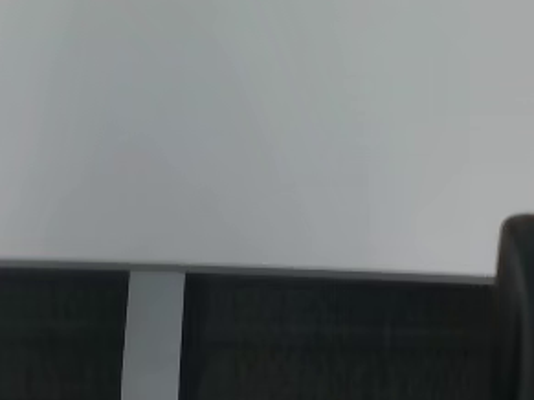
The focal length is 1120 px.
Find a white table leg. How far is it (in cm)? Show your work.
Pixel: (151, 367)
Edges: (126, 340), (181, 343)
Size in the image = sqrt((181 - 126)^2 + (343 - 340)^2) = 55 px
Real size: about 6.3 cm
Depth = focal length * real size / size in the image = 1120 * 6.3 / 55 = 128.3 cm
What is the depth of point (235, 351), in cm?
130.4
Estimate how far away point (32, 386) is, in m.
1.30
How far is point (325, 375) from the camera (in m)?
1.29
